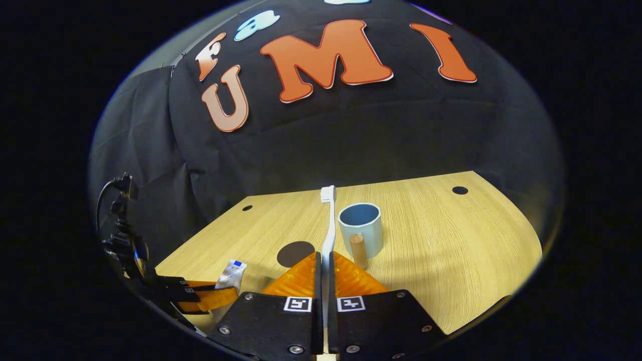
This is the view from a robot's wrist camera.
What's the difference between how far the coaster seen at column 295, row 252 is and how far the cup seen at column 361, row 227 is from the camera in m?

0.102 m.

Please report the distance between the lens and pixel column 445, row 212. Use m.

0.324 m.

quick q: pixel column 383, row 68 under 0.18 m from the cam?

No.

